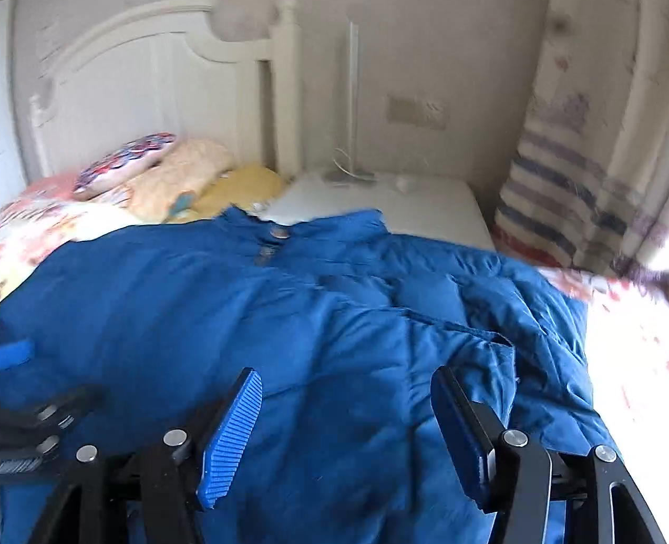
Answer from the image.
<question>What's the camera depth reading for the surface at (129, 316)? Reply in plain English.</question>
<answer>Close to 17.7 cm.</answer>
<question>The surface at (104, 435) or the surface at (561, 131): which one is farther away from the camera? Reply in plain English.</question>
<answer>The surface at (561, 131).</answer>
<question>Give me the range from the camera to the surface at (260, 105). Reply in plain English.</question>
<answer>It's roughly 89.2 cm from the lens.</answer>
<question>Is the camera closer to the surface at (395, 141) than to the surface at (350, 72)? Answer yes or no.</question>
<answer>no</answer>
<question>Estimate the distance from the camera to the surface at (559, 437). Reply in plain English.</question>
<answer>The surface at (559, 437) sits about 11.8 cm away.</answer>
